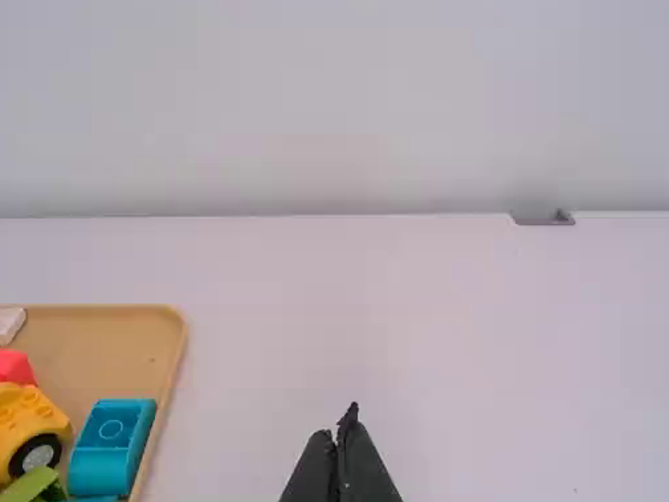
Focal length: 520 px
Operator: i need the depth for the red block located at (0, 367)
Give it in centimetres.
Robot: 32 centimetres
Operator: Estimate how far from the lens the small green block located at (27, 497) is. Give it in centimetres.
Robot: 25 centimetres
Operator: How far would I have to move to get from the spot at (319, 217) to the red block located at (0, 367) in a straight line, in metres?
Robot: 0.33 metres
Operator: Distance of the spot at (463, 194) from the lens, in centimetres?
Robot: 60 centimetres
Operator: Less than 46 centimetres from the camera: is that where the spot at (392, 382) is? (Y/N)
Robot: Y
